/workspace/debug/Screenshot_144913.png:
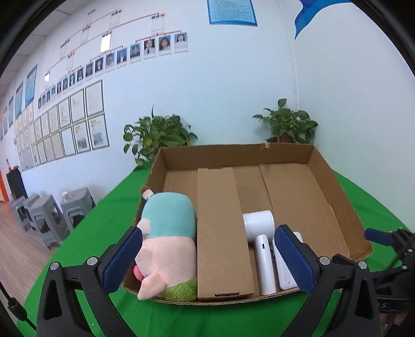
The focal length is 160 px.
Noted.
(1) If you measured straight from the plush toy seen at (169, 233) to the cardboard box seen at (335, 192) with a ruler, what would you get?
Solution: Around 39.1 centimeters
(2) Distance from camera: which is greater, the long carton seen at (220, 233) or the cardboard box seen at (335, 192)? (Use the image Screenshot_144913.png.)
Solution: The cardboard box
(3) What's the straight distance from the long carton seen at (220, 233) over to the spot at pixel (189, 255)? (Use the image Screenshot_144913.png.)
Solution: Around 6.3 centimeters
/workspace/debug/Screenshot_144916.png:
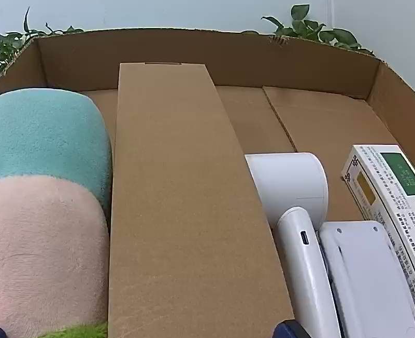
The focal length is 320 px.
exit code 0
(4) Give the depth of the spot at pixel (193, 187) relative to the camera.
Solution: Around 16.9 centimeters
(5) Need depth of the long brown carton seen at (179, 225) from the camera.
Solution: Around 14.9 centimeters
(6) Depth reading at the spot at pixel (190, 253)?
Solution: Around 13.7 centimeters
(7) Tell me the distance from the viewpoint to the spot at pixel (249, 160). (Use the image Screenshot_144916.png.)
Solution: Around 20.8 centimeters
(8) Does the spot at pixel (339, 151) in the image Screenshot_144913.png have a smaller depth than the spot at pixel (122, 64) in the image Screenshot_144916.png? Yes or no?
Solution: No
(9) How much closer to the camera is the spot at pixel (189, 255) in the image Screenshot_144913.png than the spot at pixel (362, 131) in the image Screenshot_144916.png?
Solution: 15.2 centimeters
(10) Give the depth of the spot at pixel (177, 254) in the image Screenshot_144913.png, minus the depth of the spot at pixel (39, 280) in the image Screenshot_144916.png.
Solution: 10.2 centimeters
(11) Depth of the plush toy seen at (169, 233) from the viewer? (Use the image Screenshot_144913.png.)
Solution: Around 22.3 centimeters
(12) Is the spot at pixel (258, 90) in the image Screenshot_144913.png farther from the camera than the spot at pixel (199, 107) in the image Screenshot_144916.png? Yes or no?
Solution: Yes
